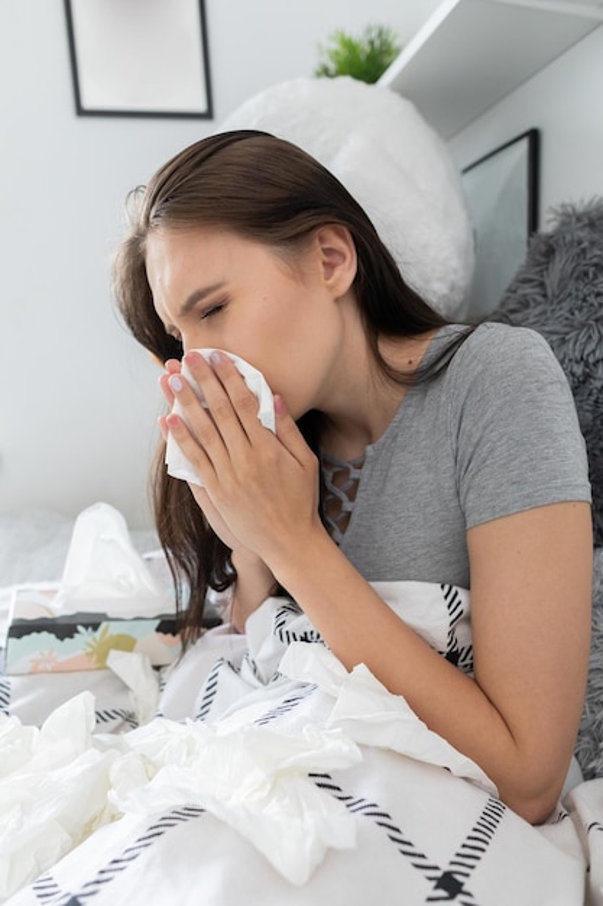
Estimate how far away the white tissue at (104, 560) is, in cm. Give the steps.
Edges: (110, 505), (110, 616)
True size ≈ 15.6 cm
Size in pixels = 616 - 505 = 111 px
Focal length ≈ 750 px
Distance from the camera = focal length · true size / size in pixels = 750 · 15.6 / 111 = 105.4 cm
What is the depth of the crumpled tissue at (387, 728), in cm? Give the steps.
Edges: (313, 645), (497, 796)
True size ≈ 17.8 cm
Size in pixels = √((497 - 313)² + (796 - 645)²) = 238 px
Distance from the camera = focal length · true size / size in pixels = 750 · 17.8 / 238 = 56.1 cm
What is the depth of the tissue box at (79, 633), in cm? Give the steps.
Edges: (6, 630), (176, 629)
True size ≈ 22.3 cm
Size in pixels = √((176 - 6)² + (630 - 629)²) = 170 px
Distance from the camera = focal length · true size / size in pixels = 750 · 22.3 / 170 = 98.4 cm
